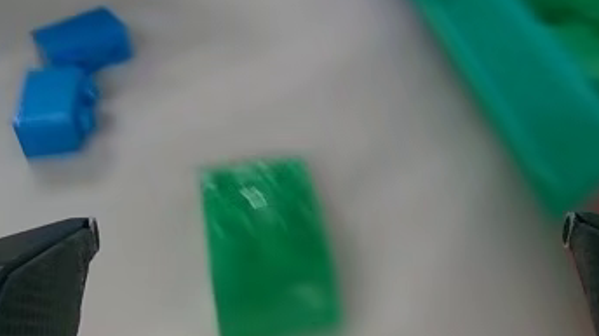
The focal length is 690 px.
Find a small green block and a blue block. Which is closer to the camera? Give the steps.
Small green block: pixel (274, 288), depth ≈ 17.0 cm
Blue block: pixel (54, 120), depth ≈ 22.0 cm
Compare the depths: 17.0 < 22.0
Closer to the camera: small green block
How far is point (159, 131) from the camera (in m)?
0.236
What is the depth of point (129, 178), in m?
0.219
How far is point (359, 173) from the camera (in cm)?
21.4
